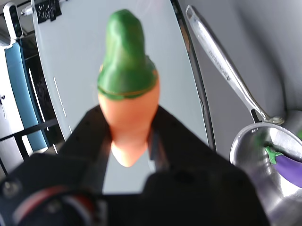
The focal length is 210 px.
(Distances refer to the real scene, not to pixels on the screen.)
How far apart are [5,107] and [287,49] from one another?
10.711 feet

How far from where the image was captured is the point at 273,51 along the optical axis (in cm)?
27.4

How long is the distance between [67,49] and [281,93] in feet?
1.571

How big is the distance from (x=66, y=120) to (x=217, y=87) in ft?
1.271

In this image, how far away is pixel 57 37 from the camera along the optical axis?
1.437 ft

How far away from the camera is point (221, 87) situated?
456 millimetres

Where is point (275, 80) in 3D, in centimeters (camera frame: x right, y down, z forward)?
(22.7, -6.0, 29.2)

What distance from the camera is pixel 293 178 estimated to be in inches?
10.09

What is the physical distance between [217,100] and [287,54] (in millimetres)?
253

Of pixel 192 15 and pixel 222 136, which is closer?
pixel 192 15

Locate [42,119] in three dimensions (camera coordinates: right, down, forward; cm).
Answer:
(-154.9, 8.0, 272.3)

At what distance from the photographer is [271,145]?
333mm

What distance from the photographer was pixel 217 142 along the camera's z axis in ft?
1.793

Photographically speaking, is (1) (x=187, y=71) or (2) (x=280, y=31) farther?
(1) (x=187, y=71)

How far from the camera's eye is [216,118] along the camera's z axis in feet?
1.690

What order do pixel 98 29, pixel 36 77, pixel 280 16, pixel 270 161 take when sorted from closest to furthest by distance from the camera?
pixel 280 16, pixel 270 161, pixel 98 29, pixel 36 77

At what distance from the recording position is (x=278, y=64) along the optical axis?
0.901 feet
